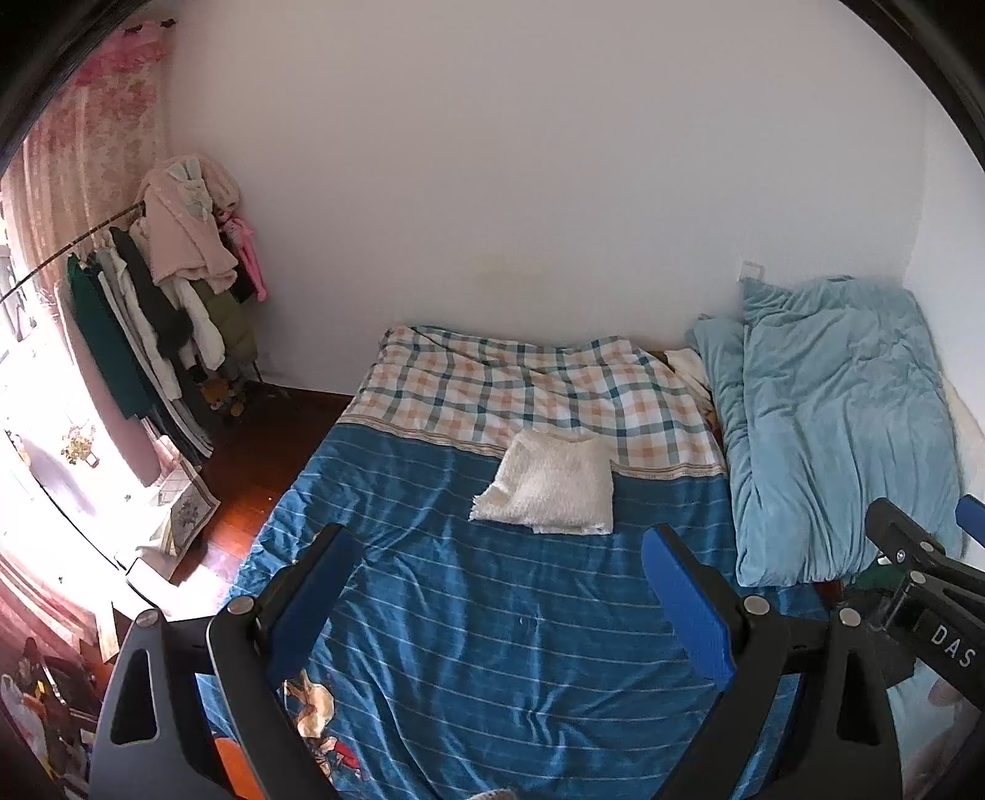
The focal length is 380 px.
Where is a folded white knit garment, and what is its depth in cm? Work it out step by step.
Pixel: (551, 490)
Opposite edges: (494, 479), (612, 481)
Apparent size = sqrt((612 - 494)^2 + (481 - 479)^2) = 118 px
Real size: about 29.2 cm
Depth = focal length * real size / apparent size = 380 * 29.2 / 118 = 94.0 cm
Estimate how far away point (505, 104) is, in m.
0.85
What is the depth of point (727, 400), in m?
1.02
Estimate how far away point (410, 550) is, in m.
0.81
